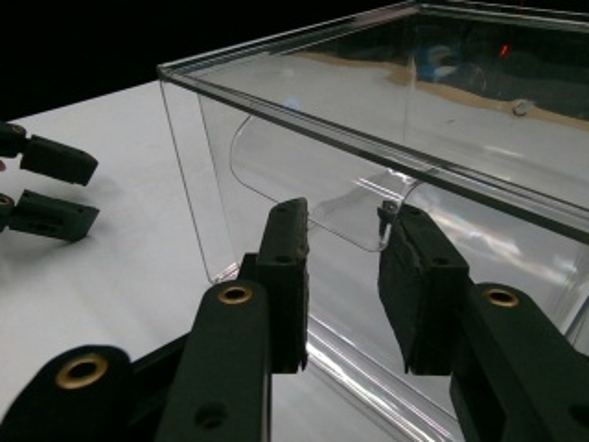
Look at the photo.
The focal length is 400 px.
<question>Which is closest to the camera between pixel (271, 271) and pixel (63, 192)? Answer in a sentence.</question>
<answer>Comparing pixel (271, 271) with pixel (63, 192), the nearer to the camera is pixel (271, 271).</answer>
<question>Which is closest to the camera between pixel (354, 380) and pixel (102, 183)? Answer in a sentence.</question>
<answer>Comparing pixel (354, 380) with pixel (102, 183), the nearer to the camera is pixel (354, 380).</answer>
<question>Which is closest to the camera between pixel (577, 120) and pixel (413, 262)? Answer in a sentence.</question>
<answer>Comparing pixel (577, 120) with pixel (413, 262), the nearer to the camera is pixel (413, 262).</answer>
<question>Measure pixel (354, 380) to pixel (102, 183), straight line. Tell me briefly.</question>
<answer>Straight-line distance, pixel (354, 380) to pixel (102, 183): 9.3 inches.</answer>
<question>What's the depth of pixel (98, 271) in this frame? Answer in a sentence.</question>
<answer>Pixel (98, 271) lies at roughly 9.0 inches from the camera.</answer>
